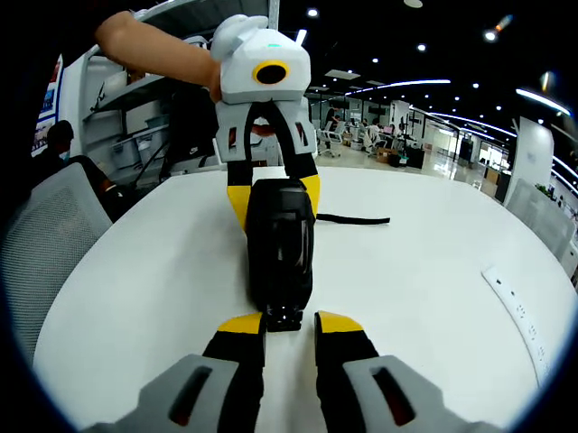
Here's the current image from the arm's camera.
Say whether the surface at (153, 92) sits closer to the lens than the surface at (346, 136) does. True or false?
true
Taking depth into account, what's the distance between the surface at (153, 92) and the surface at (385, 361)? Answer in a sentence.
In the real scene, the surface at (153, 92) and the surface at (385, 361) are separated by 180.3 cm, point to point.
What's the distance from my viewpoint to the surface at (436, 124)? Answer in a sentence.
The photo places the surface at (436, 124) at a depth of 408.1 cm.
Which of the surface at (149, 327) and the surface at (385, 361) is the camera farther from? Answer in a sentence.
Of the surface at (149, 327) and the surface at (385, 361), the one sitting further away is the surface at (149, 327).
